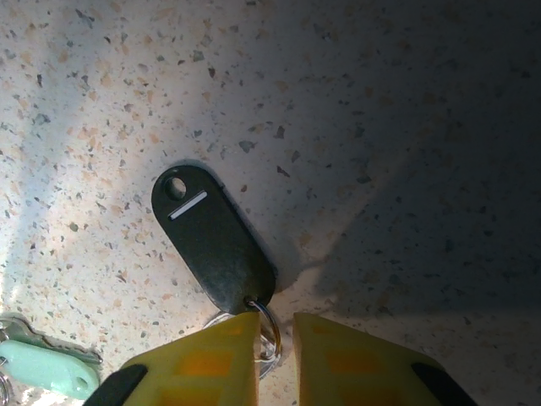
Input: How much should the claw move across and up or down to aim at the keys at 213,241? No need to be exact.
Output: Approximately 18mm left and 20mm up.
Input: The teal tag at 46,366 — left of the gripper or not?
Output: yes
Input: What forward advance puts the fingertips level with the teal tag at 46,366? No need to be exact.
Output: 22mm in the pointing direction.
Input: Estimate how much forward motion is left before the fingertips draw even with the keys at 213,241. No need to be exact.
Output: Approx. 14mm.
